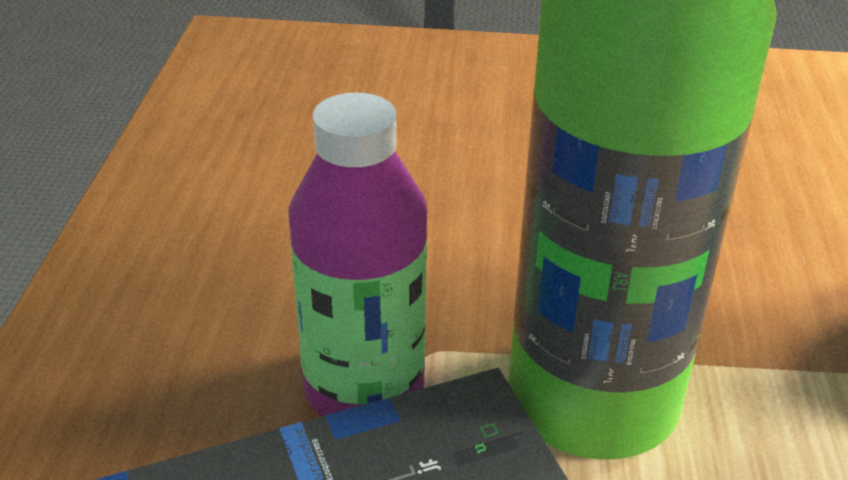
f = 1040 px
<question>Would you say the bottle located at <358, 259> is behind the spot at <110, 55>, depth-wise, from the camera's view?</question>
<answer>no</answer>
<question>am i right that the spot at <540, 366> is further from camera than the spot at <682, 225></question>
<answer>yes</answer>
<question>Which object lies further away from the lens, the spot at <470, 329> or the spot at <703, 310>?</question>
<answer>the spot at <470, 329></answer>
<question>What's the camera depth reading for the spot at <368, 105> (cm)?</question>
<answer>37.9 centimetres</answer>
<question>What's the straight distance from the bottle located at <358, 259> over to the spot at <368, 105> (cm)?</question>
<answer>5.7 centimetres</answer>
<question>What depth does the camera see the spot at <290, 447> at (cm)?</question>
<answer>40.1 centimetres</answer>
